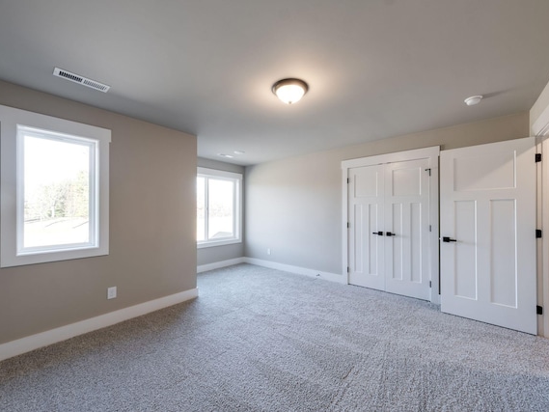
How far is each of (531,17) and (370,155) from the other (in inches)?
104

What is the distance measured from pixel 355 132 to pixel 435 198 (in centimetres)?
145

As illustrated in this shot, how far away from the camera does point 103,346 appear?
2446 mm

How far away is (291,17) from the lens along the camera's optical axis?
1.48 m

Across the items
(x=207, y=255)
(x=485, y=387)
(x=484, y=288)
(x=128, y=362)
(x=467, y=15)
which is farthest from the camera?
(x=207, y=255)

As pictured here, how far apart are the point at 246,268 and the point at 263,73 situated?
4.20 m

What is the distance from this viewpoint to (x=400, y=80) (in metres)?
2.15

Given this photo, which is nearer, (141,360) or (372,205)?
(141,360)

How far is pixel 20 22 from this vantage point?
1.59m

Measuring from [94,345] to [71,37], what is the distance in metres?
2.64

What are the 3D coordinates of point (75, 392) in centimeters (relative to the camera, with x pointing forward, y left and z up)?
(185, 144, -136)

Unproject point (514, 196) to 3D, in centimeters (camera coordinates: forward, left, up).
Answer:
(261, -266, 11)

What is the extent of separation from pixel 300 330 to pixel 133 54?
2951 mm

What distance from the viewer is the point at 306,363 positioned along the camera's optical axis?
2109mm

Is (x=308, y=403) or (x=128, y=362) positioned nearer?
(x=308, y=403)

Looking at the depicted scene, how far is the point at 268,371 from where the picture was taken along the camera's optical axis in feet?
6.60

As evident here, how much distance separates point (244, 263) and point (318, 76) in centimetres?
469

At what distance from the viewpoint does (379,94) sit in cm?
241

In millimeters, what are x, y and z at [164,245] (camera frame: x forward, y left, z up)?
(3438, 1499, -544)

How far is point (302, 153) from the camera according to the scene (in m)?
4.94

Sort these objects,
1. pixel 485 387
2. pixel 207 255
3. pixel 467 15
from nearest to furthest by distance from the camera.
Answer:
pixel 467 15 → pixel 485 387 → pixel 207 255

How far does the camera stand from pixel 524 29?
59.7 inches

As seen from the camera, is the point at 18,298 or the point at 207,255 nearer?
the point at 18,298
